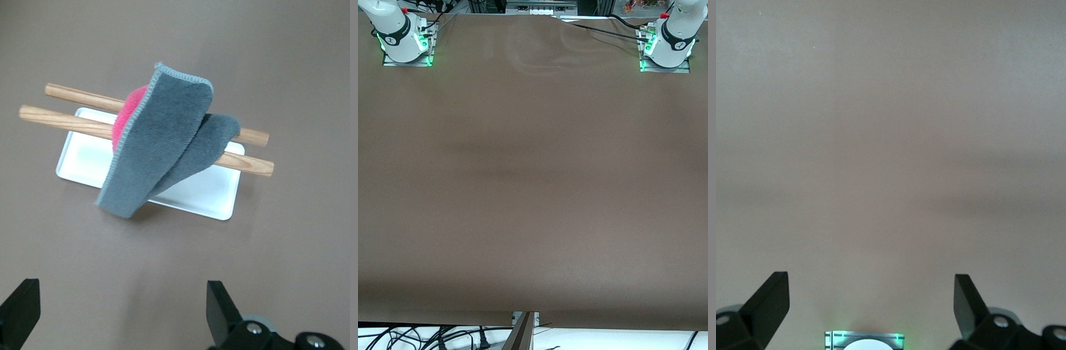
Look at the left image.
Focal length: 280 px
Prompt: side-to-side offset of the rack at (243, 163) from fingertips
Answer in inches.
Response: 3.9in right

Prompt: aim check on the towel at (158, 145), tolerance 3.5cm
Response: no

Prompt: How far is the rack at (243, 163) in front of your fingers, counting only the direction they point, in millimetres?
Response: 89mm

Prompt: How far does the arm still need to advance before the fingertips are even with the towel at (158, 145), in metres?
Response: 0.087m

